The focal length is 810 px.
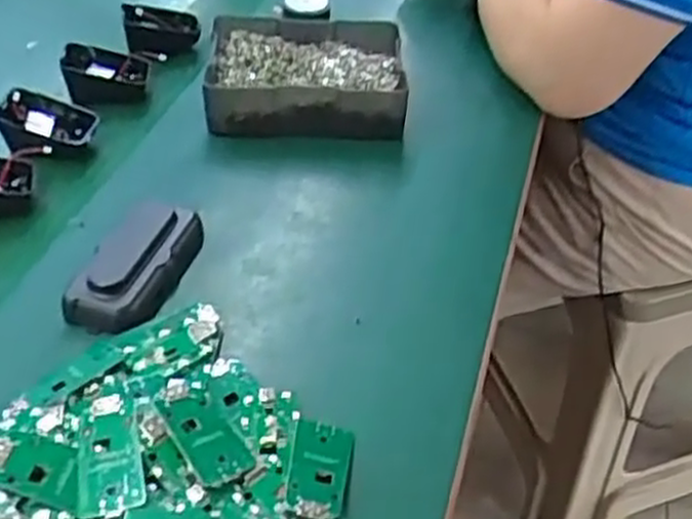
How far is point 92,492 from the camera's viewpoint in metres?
0.404

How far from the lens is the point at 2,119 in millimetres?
619

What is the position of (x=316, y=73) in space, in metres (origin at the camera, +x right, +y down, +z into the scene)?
(-0.025, -0.157, 0.686)

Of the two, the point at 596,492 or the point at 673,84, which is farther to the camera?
the point at 596,492

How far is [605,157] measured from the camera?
81.6 centimetres

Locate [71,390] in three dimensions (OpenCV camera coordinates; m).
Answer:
(-0.150, 0.072, 0.452)

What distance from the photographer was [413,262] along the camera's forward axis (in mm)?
568

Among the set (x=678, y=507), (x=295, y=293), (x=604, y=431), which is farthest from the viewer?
(x=678, y=507)

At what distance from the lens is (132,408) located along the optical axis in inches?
17.12

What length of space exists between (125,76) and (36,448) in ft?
1.245

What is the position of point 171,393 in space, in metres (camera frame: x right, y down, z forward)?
(-0.093, 0.072, 0.439)

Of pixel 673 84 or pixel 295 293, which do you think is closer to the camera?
pixel 295 293

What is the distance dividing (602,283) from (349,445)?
0.519 metres

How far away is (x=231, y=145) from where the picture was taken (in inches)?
25.50

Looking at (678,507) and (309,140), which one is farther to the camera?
(678,507)

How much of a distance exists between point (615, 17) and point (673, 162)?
0.179 m

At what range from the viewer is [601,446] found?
101.2 cm

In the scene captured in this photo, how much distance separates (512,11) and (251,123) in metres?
0.233

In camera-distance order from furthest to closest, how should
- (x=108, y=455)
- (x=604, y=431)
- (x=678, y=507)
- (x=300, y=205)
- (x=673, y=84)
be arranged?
1. (x=678, y=507)
2. (x=604, y=431)
3. (x=673, y=84)
4. (x=300, y=205)
5. (x=108, y=455)

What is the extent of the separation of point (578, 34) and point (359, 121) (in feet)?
0.650

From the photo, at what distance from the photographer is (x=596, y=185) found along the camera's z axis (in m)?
0.805

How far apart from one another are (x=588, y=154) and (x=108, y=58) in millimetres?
468

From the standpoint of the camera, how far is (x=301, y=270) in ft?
1.797
